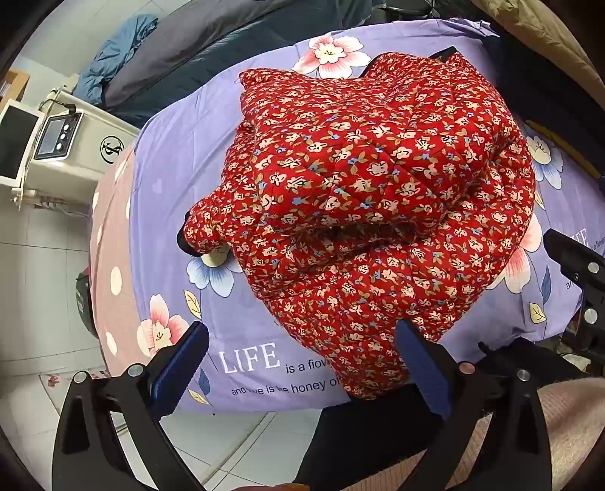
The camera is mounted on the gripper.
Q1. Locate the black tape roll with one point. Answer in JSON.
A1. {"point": null}

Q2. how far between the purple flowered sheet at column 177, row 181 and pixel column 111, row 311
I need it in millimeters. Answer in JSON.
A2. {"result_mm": 416}

